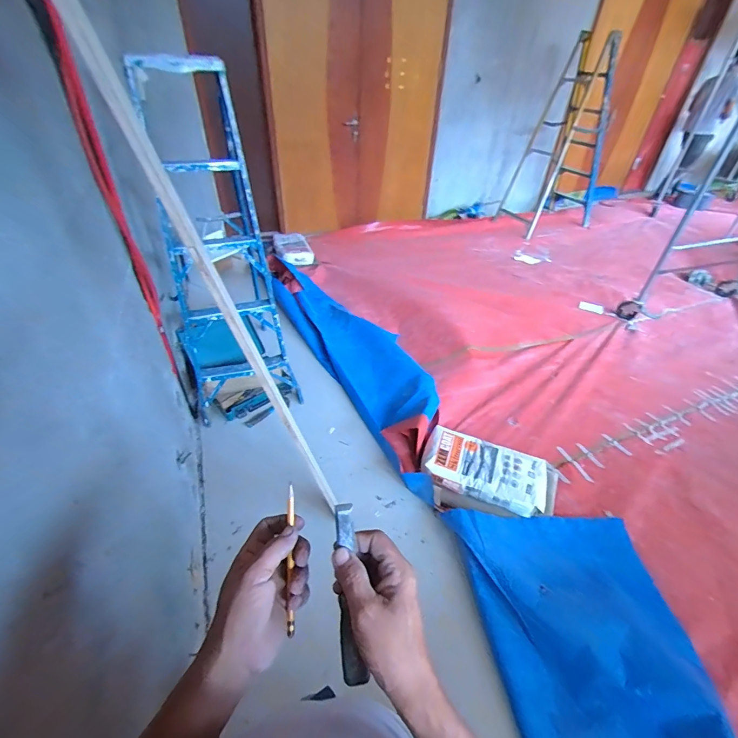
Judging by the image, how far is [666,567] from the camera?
4.831 ft

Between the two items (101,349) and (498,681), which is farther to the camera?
(498,681)

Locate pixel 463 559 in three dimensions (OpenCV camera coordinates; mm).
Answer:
(357, 722, 1432)

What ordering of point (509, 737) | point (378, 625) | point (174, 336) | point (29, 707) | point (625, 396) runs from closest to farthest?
point (378, 625)
point (29, 707)
point (509, 737)
point (174, 336)
point (625, 396)

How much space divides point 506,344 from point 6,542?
2.47m

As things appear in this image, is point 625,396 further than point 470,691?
Yes

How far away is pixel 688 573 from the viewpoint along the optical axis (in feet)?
4.79

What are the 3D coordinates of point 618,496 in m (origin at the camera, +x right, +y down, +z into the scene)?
(1.113, 0.567, 1.683)

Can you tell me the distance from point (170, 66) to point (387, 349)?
5.217 feet

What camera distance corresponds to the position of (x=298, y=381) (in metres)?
2.10

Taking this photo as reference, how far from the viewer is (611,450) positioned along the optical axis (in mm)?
1881

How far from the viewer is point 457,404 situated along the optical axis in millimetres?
2045

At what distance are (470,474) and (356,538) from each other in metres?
1.36

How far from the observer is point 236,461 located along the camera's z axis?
69.73 inches

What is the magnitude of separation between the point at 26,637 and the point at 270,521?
1.152ft

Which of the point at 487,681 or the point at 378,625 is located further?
the point at 487,681

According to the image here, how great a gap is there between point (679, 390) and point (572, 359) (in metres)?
0.60

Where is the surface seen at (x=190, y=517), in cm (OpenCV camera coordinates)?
(-68.2, 56.8, 144.3)

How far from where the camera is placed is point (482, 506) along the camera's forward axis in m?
1.57

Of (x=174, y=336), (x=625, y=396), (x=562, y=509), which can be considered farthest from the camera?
(x=625, y=396)

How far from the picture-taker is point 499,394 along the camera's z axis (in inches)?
84.64

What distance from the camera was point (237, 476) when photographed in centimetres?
171.3

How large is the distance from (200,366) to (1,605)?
1.55 metres
